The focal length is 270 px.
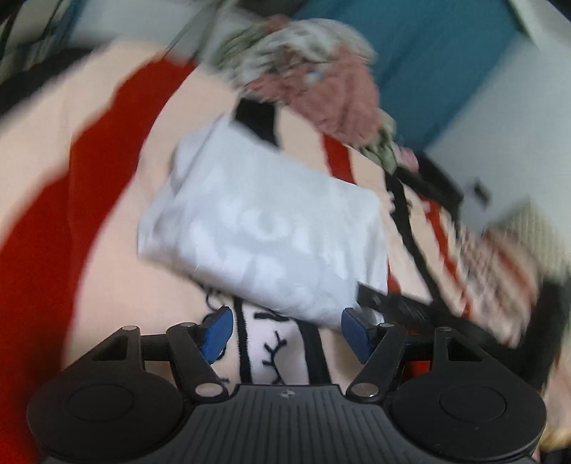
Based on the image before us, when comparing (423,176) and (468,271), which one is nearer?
(468,271)

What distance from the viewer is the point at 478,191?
57.68 inches

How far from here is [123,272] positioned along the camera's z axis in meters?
0.15

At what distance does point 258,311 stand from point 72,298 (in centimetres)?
13.1

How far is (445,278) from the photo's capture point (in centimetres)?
57.1

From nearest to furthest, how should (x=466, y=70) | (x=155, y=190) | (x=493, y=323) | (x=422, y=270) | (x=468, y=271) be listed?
(x=155, y=190)
(x=422, y=270)
(x=493, y=323)
(x=468, y=271)
(x=466, y=70)

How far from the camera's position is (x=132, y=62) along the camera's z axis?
326 mm

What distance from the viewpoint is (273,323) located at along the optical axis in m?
0.19

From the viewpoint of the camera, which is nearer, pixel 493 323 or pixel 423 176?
pixel 493 323

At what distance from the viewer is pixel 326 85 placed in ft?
3.05

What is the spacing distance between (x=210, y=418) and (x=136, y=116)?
34.6cm

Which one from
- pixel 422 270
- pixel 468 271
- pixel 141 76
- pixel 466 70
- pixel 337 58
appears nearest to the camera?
pixel 141 76

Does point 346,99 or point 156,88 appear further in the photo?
point 346,99

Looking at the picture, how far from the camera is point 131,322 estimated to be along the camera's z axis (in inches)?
5.42

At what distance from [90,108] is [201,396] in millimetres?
338

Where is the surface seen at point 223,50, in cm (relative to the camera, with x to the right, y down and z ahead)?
(-33.6, -102.3, 105.4)

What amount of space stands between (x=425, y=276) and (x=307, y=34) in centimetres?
110.0

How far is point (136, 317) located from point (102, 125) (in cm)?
22.5

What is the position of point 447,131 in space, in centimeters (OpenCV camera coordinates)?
(130.4, -98.0, 175.1)

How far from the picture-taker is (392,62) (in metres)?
1.32

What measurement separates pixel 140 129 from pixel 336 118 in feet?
3.11

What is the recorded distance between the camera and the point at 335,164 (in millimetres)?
540

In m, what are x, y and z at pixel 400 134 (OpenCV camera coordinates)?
(0.846, -0.883, 1.765)
